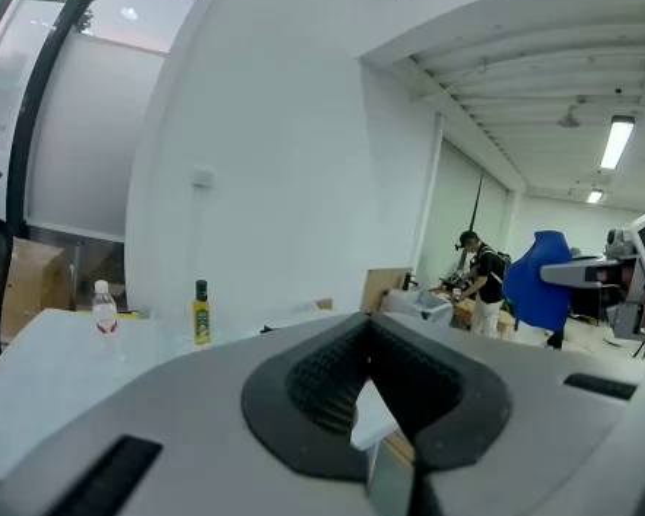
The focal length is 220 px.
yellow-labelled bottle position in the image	(199, 315)
